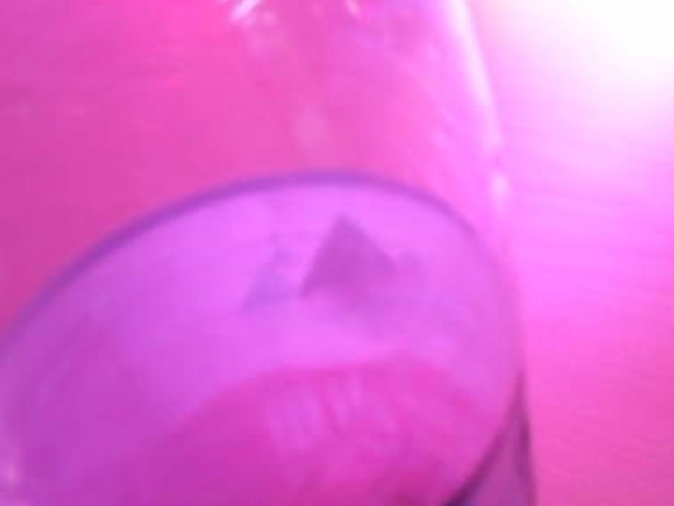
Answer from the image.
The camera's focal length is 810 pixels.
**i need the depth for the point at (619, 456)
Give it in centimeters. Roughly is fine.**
21 centimeters

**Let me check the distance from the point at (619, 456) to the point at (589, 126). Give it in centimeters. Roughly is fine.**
16 centimeters

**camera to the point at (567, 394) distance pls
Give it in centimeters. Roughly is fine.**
23 centimeters

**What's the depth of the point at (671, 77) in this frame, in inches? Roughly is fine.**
13 inches

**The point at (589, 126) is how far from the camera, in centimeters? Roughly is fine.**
32 centimeters

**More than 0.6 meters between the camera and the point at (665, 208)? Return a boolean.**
false

